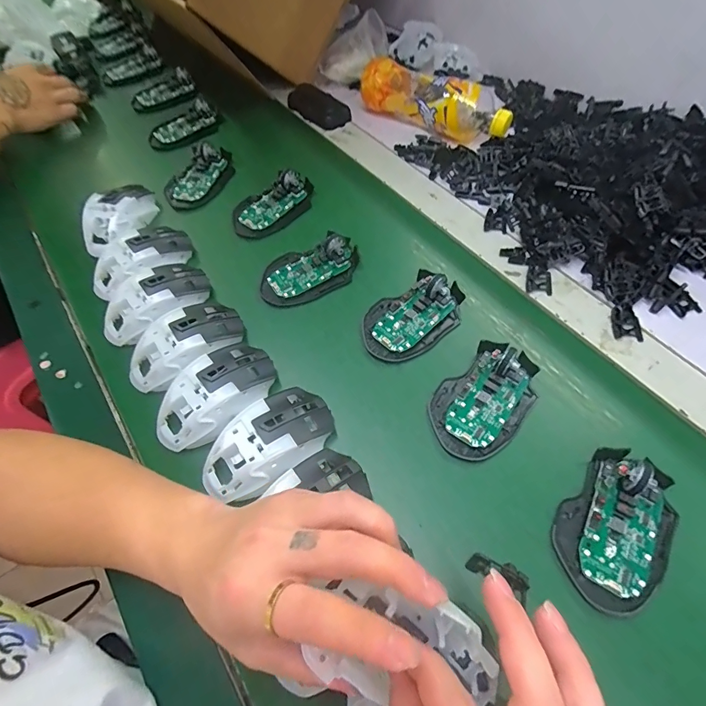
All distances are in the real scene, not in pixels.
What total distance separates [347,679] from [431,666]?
2.16 inches

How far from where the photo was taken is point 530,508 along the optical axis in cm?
31.9

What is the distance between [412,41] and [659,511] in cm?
72.9

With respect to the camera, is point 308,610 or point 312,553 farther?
point 312,553

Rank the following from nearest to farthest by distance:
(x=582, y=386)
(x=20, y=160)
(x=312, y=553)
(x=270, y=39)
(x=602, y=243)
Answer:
(x=312, y=553), (x=582, y=386), (x=602, y=243), (x=20, y=160), (x=270, y=39)

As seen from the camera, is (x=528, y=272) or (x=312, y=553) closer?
(x=312, y=553)

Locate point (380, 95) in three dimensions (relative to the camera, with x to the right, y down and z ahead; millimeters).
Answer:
(39, -367, 576)

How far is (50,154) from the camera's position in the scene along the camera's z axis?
0.596 meters

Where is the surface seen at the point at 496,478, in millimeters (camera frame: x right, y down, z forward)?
(118, 104, 333)

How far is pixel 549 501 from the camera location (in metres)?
0.321

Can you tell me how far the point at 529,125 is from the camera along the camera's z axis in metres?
0.555

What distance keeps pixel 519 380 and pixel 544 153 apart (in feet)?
1.009

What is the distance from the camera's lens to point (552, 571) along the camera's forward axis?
29.6 centimetres

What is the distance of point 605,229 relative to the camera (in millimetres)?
415

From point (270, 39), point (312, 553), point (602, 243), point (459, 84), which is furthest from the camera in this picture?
point (270, 39)

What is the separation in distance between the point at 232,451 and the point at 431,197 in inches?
15.21

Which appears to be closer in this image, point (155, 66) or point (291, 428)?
point (291, 428)

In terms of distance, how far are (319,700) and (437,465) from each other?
7.84 inches

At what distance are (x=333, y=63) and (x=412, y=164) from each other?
0.770 feet

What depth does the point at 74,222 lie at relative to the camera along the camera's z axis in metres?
0.699

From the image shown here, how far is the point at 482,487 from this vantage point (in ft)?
1.086

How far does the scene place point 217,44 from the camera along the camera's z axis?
2.081ft

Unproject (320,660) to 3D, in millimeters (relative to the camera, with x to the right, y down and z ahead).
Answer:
(-17, 167, 220)
